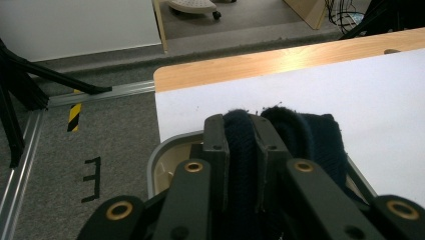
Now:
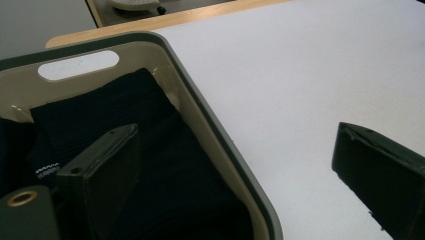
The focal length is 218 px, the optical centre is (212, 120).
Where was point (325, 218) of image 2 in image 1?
out of view
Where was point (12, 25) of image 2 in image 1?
[86, 23]
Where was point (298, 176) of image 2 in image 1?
out of view
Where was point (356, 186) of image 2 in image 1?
on the gripper
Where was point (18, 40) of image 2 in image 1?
[88, 36]
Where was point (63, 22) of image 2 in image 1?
[129, 23]
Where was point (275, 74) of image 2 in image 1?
[398, 152]
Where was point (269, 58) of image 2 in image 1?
[387, 129]
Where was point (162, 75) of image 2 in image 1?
hidden
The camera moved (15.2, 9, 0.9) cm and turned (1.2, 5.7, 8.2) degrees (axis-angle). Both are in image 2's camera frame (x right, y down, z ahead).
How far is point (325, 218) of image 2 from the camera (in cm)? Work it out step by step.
Match in image 1: out of view, so can't triangulate
Estimated depth: about 20.6 cm
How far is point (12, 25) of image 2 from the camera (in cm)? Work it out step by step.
Match in image 1: (86, 23)
Lens distortion: small
Without the rotation = (86, 23) rotated by (-1.2, -5.7, -8.2) degrees = (43, 44)
Shift in x = 43 - 12 = 31 px
Pixels from centre = 43 - 212 = -169 px
Depth = (focal length * move right - pixels from centre * move ahead) / shift = (218 * 15.2 - (-169) * 0.9) / 31 = (3313.6 - (-152.1)) / 31 = 3465.7 / 31 = 111.8 cm
